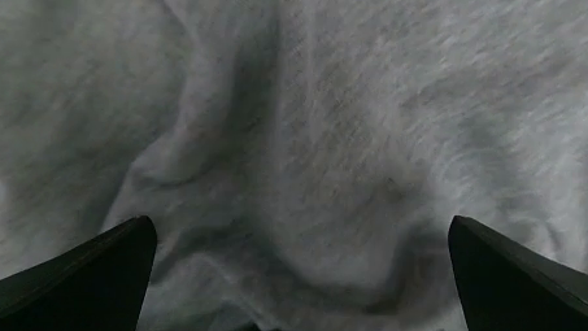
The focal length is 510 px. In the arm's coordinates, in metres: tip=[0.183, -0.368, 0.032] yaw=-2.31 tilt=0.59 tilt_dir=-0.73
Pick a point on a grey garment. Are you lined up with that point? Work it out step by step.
Grey garment: pixel (300, 57)
Spot straight below the gripper: (301, 211)
Gap right in the image ≈ 0.000 m
Gap up in the image ≈ 0.047 m
Image right, in the arm's axes = (cos(yaw), sin(yaw)) = (cos(-2.31), sin(-2.31)) = (-0.674, -0.739)
Image up, in the arm's axes = (-sin(yaw), cos(yaw)) = (0.739, -0.674)
Move = gap right × image right + gap up × image up = 0.000 × (-0.674, -0.739) + 0.047 × (0.739, -0.674) = (0.035, -0.032) m
New position = tip + move = (0.183, -0.368) + (0.035, -0.032) = (0.218, -0.400) m
Length of the move = √(0.035² + (-0.032)²) = 0.047 m
Lined up (within 0.02 m)? 0.047 ≥ 0.02, so no
